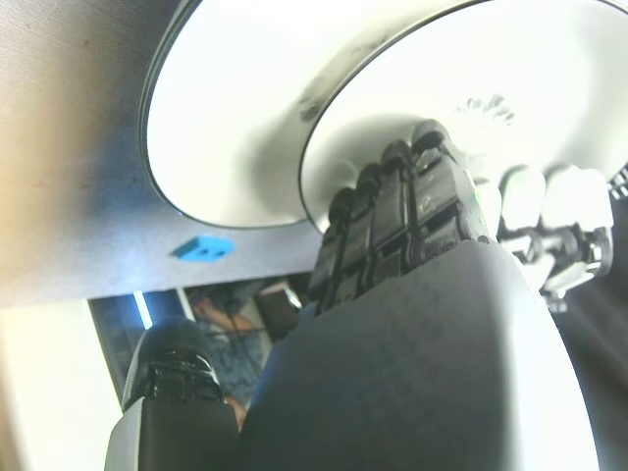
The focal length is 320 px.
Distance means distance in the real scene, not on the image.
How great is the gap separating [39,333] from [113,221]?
0.36 m

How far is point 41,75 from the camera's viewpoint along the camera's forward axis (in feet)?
0.31

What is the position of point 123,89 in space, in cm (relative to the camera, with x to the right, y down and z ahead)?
(-7.4, -5.6, 11.1)

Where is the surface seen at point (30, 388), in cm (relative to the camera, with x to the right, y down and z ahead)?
(-37.0, 16.7, 38.0)

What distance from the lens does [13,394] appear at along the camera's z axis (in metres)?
0.37

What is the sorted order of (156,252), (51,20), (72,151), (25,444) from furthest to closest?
(25,444) > (156,252) > (72,151) > (51,20)

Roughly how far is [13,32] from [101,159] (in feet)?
0.19

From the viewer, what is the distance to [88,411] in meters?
0.40

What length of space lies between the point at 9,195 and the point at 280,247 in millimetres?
254

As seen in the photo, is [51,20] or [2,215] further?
[2,215]

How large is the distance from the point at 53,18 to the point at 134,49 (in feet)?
0.07

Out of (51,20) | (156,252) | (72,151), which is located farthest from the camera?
(156,252)

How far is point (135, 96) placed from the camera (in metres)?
0.12

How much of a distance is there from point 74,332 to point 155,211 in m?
0.36

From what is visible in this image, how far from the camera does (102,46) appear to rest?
0.10m

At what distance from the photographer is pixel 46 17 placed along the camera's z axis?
3.21 inches

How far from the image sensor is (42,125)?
4.25 inches

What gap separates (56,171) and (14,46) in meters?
0.06

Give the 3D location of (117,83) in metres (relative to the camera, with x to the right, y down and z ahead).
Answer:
(-0.074, -0.057, 0.108)

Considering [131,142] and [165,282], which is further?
[165,282]

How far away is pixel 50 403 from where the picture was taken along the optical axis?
0.38 m

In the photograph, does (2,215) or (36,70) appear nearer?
(36,70)

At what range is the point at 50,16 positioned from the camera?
0.08 meters
